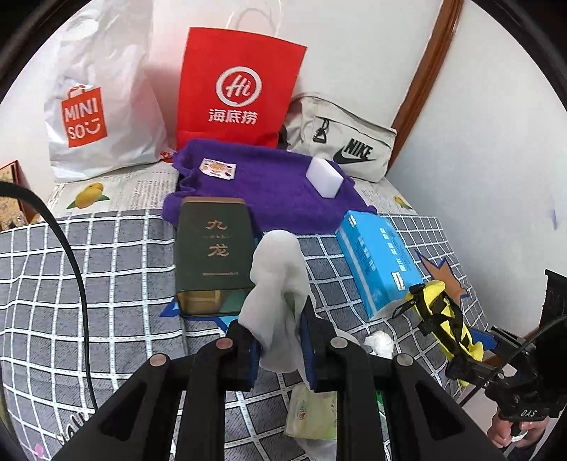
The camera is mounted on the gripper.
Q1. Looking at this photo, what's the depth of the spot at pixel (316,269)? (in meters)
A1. 0.296 m

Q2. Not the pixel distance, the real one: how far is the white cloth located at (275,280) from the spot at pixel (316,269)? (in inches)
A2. 8.2 in

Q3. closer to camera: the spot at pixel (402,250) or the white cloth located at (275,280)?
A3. the white cloth located at (275,280)

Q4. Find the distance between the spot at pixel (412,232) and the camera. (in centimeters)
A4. 43.9 cm

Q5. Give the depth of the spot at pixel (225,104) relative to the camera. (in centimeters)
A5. 34.5 cm

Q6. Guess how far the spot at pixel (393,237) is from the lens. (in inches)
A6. 11.8 in

